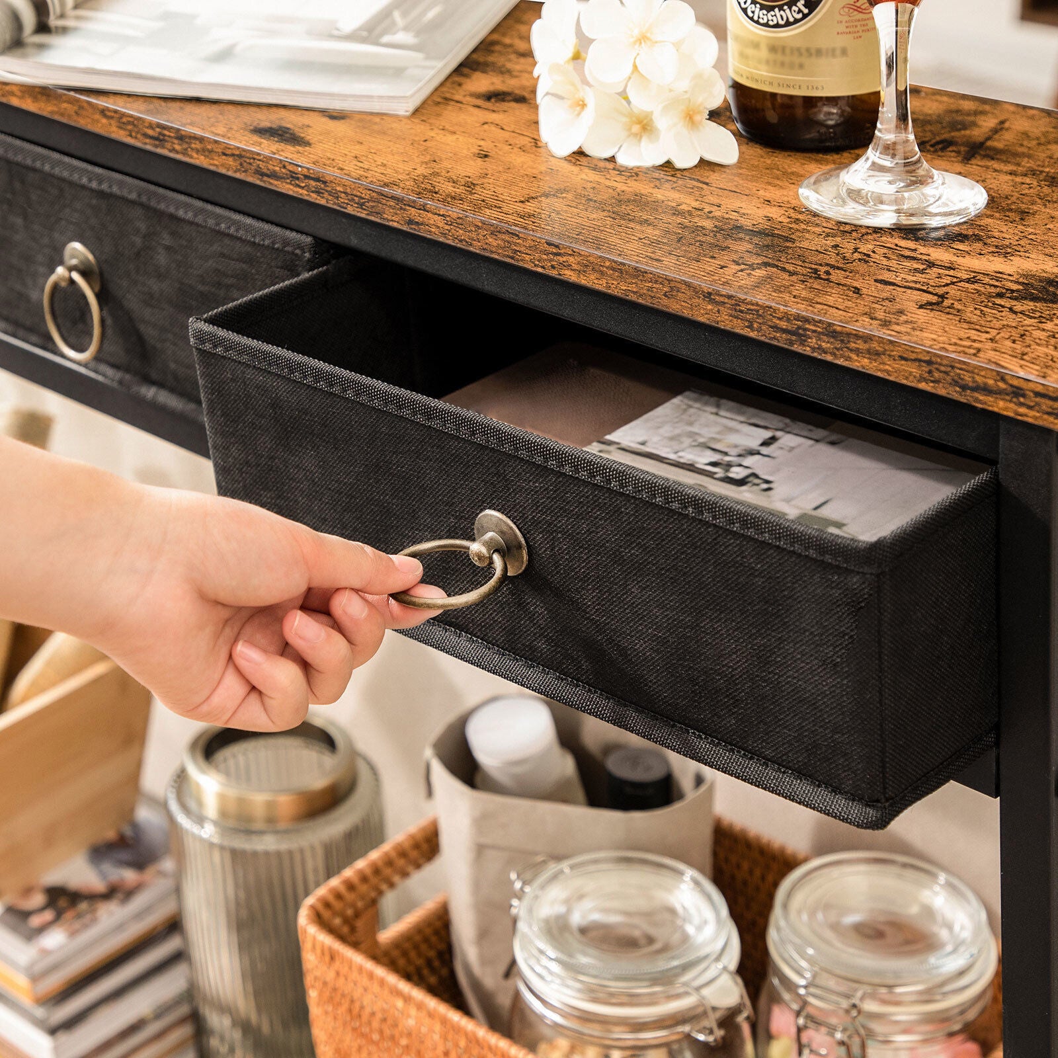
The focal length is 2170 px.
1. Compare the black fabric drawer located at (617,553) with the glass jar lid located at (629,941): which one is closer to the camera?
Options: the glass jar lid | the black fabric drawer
the black fabric drawer
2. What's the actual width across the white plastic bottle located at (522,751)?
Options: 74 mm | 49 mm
49 mm
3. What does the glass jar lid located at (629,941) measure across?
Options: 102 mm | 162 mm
102 mm
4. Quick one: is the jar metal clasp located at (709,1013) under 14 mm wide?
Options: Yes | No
No
